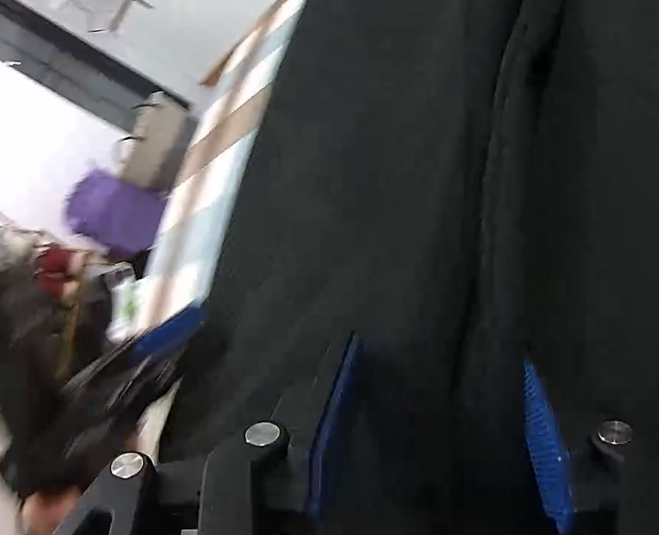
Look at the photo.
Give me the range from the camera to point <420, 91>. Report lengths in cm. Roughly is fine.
Around 20 cm
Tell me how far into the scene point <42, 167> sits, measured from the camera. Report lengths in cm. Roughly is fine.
Around 198 cm
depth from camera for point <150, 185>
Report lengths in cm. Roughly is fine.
Around 204 cm
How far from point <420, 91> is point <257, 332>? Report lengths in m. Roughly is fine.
Around 0.14 m
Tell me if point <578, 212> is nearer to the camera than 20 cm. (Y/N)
Y
